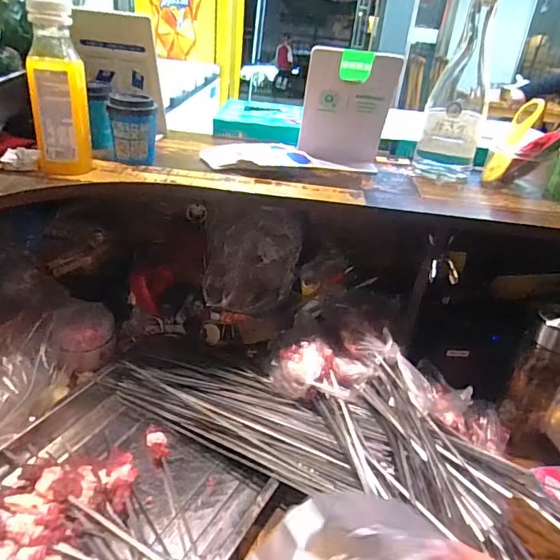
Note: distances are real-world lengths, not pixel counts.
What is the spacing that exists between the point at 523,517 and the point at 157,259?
0.621 meters

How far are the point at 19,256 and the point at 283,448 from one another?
1.507ft

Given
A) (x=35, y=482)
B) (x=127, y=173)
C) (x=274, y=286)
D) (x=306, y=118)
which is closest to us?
(x=35, y=482)

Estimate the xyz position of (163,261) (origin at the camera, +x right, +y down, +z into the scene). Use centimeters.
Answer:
(-19.3, -3.1, 79.4)

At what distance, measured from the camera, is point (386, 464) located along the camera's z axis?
53.0 cm

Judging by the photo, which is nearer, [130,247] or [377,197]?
[377,197]

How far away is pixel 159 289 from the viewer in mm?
808

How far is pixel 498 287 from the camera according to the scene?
0.778m

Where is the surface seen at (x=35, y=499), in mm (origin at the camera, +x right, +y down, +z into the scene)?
(-239, 215, 469)

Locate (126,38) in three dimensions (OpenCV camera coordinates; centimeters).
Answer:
(-20.2, -31.8, 62.9)

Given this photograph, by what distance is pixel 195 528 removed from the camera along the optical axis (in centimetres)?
50.5

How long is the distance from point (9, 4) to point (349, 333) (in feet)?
1.864

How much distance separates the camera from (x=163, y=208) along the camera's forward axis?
0.766m

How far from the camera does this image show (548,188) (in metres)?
0.676

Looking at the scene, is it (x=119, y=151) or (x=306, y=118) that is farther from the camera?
(x=306, y=118)

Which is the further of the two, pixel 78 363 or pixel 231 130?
pixel 231 130

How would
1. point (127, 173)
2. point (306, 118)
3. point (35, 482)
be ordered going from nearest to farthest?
point (35, 482)
point (127, 173)
point (306, 118)

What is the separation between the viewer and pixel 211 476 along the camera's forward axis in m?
0.559

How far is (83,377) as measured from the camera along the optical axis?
25.70 inches

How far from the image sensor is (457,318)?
81.8 cm

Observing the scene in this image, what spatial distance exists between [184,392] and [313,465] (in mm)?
195

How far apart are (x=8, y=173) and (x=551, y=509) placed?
66.7 cm

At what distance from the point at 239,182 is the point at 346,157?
192mm
